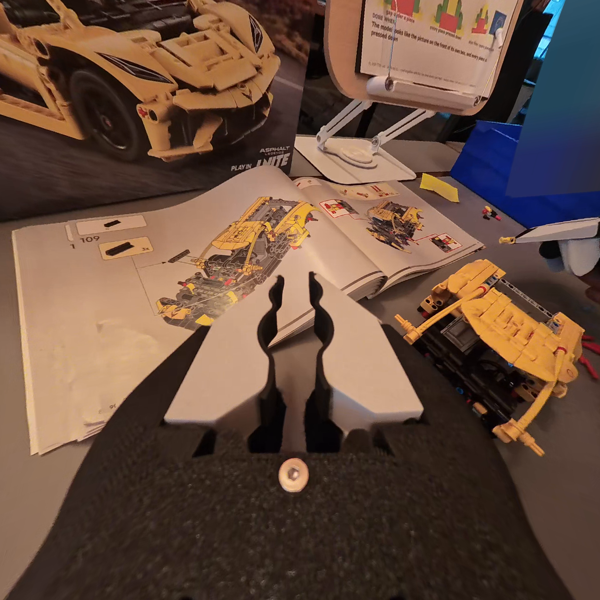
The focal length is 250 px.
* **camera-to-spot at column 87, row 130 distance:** 207mm
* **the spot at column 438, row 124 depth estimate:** 3221mm
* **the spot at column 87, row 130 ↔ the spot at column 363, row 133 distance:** 2544mm
